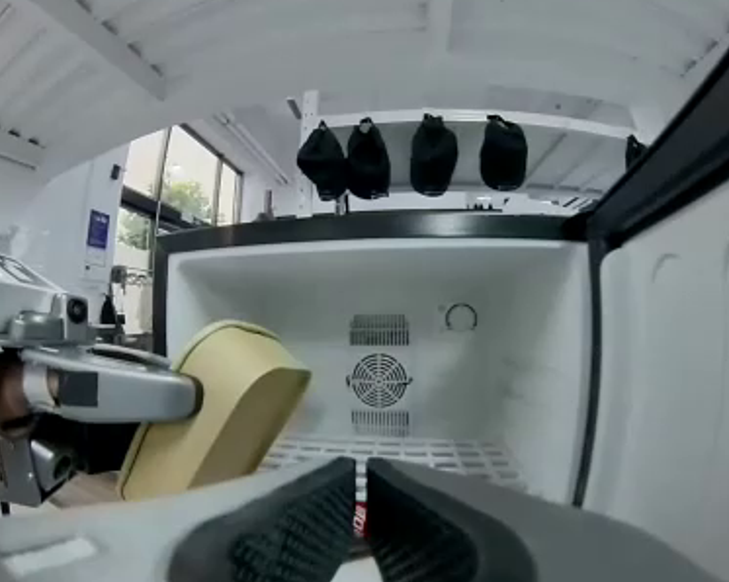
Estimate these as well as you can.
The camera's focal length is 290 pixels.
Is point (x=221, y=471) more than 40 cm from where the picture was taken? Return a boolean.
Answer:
false
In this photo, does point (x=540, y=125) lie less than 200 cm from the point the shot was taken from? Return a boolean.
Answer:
true
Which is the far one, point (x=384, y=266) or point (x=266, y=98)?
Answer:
point (x=266, y=98)
